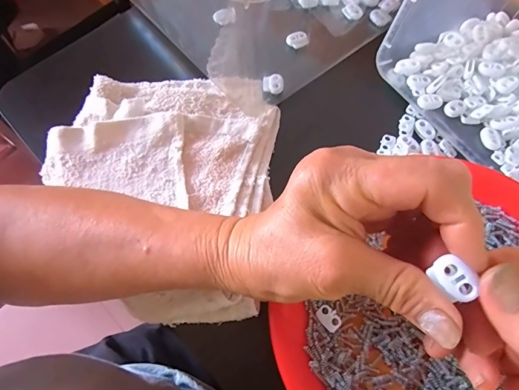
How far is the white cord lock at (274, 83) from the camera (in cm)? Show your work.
Opposite edges: (262, 84), (284, 84)
Actual size ≈ 2.1 cm
Apparent size = 284 − 262 = 22 px
Focal length ≈ 360 px
Distance from the camera = focal length × actual size ÷ apparent size = 360 × 2.1 ÷ 22 = 34.4 cm
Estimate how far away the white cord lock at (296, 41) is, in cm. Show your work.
Opposite edges: (285, 40), (309, 40)
Actual size ≈ 2.5 cm
Apparent size = 309 − 285 = 24 px
Distance from the camera = focal length × actual size ÷ apparent size = 360 × 2.5 ÷ 24 = 37.5 cm
